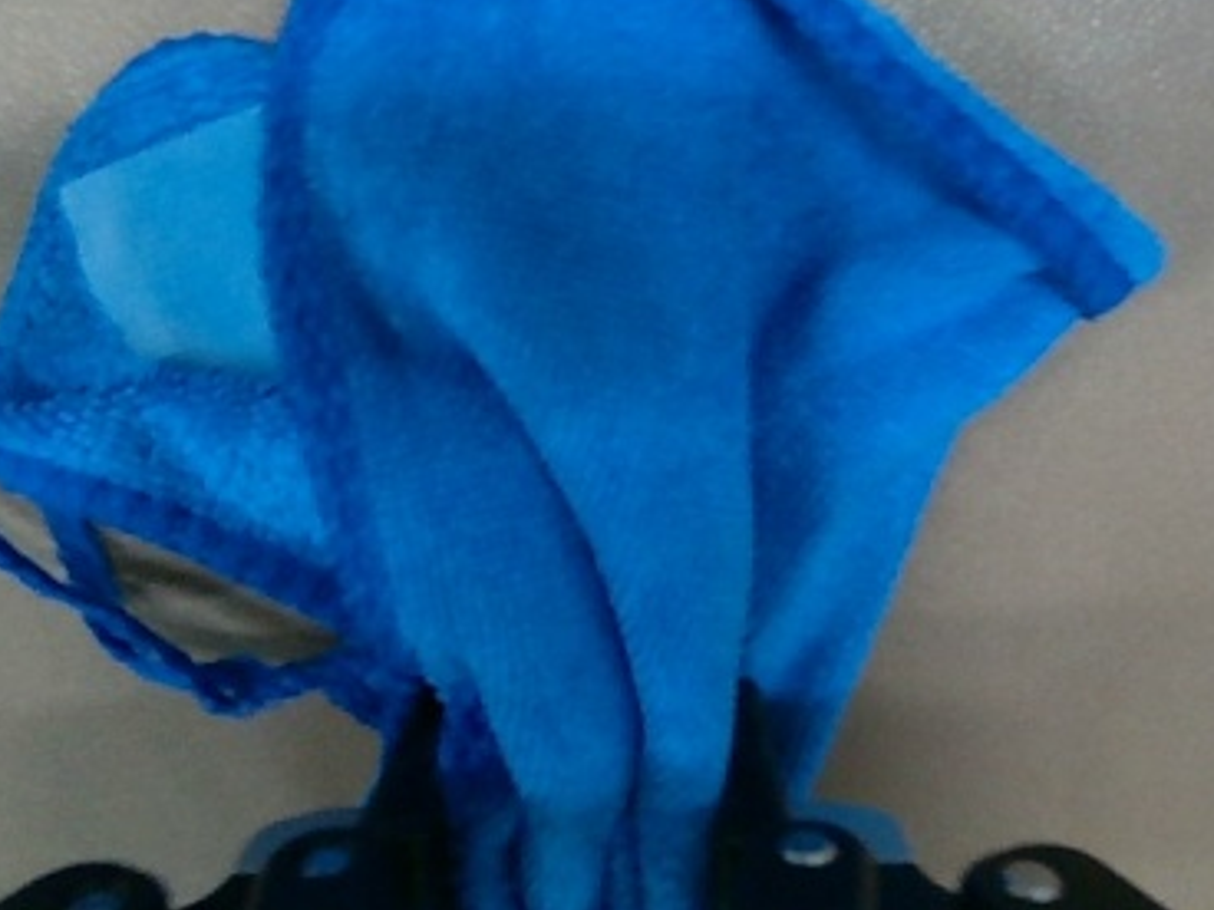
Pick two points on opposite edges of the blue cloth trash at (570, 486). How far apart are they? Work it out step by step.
Physical size ≈ 10.2 cm
Edge pixels: (51, 177), (861, 660)
Size in the image = √((861 − 51)² + (660 − 177)²) = 943 px
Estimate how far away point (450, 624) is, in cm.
12.7
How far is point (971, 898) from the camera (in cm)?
10.8
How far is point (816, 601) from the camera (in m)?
0.137
